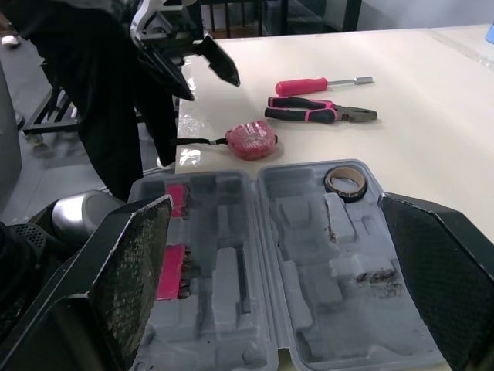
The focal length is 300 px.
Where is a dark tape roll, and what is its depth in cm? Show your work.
Position in the image: (343, 171)
Edge pixels: (327, 172), (364, 193)
Apparent span = sqrt((364 - 327)^2 + (193 - 172)^2) = 43 px
Physical span: about 4.2 cm
Distance = focal length * physical span / apparent span = 300 * 4.2 / 43 = 29.3 cm
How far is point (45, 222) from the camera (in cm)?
35.6
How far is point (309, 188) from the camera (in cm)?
31.2
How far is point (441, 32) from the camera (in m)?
0.700
